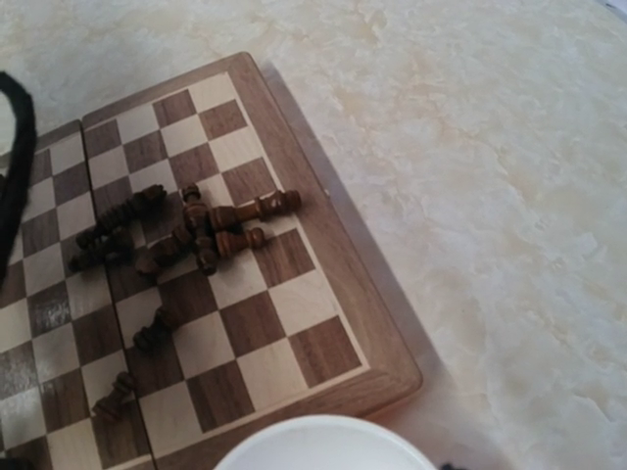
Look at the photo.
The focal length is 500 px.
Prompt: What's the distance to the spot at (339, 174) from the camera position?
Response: 13.5 inches

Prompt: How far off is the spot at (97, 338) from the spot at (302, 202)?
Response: 5.8 inches

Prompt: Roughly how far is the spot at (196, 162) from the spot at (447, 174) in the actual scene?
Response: 6.7 inches

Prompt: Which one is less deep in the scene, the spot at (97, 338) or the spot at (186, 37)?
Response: the spot at (97, 338)

